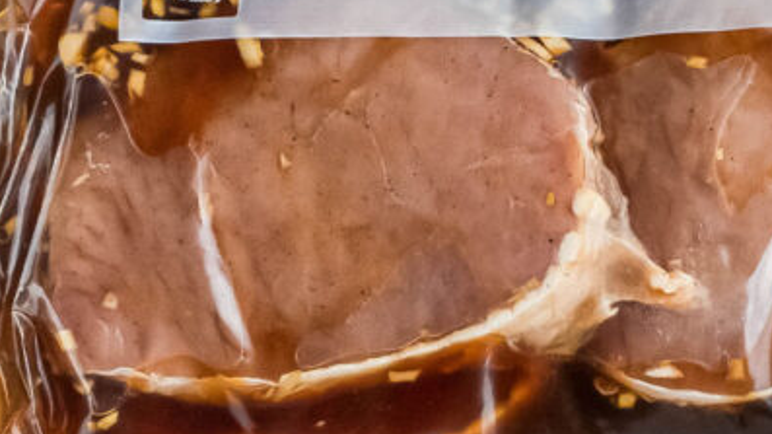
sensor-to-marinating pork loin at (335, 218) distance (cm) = 33.4
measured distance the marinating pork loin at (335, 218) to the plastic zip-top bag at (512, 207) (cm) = 3.6
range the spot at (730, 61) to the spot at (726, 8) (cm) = 1.2
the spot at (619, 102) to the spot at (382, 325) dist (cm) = 6.5
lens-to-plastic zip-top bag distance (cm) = 32.9
